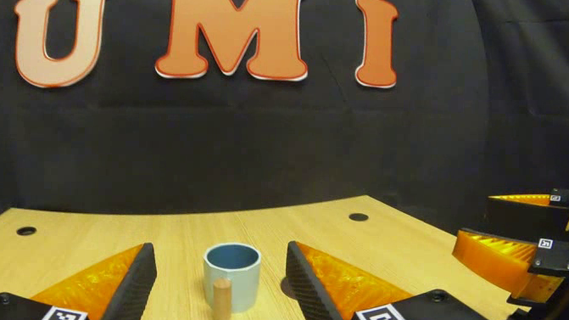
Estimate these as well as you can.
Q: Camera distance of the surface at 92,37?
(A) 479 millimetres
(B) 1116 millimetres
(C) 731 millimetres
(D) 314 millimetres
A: (A) 479 millimetres
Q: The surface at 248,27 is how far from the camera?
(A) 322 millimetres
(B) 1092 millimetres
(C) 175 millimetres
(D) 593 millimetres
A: (D) 593 millimetres
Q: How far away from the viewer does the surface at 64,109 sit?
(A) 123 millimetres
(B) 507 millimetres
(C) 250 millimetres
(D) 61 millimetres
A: (B) 507 millimetres
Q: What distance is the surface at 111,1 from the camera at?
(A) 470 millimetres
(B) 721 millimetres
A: (A) 470 millimetres
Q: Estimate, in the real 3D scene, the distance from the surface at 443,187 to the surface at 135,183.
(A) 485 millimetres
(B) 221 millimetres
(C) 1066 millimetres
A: (C) 1066 millimetres
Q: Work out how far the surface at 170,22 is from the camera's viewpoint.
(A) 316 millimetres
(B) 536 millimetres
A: (B) 536 millimetres
